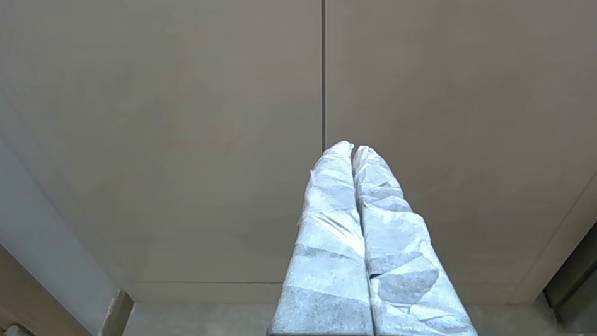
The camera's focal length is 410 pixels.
(1) Compare the depth of the cabinet doors at column 226, row 106 and the spot at column 126, row 274; which is closer to the camera?
Solution: The cabinet doors at column 226, row 106
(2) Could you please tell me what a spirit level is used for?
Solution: A spirit level is used to check whether a surface is perfectly horizontal or vertical.
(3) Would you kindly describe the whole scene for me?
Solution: Two large, plain beige panels fill most of the view, with a thin dark seam running between them. In front of them, a gripper's two fingers, wrapped in whitish, wrinkled material, reach up from the bottom edge. A greyish surface lies along the bottom, with parts of other objects at the lower corners.
(4) How long would a straight line from the spot at column 205, row 263 to the spot at column 172, row 22 be? In millimetres, please. Roughly is fine. Don't use digits.
Solution: Five hundred thirty-nine millimetres
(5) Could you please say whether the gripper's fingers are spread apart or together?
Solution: They are together.
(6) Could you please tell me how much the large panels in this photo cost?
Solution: I'm sorry, but the price can't be determined from the photo.
